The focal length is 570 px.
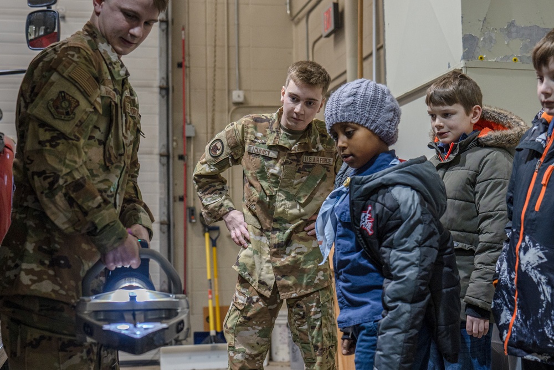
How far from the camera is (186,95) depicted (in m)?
5.85

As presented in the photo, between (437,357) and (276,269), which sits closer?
(437,357)

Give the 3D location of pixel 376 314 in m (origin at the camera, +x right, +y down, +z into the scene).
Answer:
(0.27, 0.35, 1.53)

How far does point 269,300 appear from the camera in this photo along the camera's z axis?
2.38 m

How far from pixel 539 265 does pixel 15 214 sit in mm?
1362

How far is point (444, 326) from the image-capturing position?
5.03 ft

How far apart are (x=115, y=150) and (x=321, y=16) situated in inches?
164

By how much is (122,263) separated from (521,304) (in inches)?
43.2

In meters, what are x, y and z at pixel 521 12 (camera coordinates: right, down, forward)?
(1.17, -0.82, 2.75)

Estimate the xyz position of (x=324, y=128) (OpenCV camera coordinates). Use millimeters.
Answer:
(210, -248, 2549)

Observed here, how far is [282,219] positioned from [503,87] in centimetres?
124

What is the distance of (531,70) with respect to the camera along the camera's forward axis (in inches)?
108

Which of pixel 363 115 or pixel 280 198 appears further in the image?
pixel 280 198

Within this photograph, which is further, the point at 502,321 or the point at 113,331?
the point at 502,321

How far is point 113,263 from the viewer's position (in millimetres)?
1293

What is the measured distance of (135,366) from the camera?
17.4ft

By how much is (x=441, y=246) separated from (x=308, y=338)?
99 centimetres

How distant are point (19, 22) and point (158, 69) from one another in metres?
1.32

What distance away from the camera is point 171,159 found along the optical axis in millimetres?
5652

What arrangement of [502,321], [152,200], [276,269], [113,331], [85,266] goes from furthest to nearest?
[152,200] > [276,269] > [502,321] > [85,266] > [113,331]

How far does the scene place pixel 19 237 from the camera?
1.35 meters

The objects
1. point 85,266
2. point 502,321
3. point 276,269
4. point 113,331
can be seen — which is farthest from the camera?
point 276,269

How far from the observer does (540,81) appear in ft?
5.32
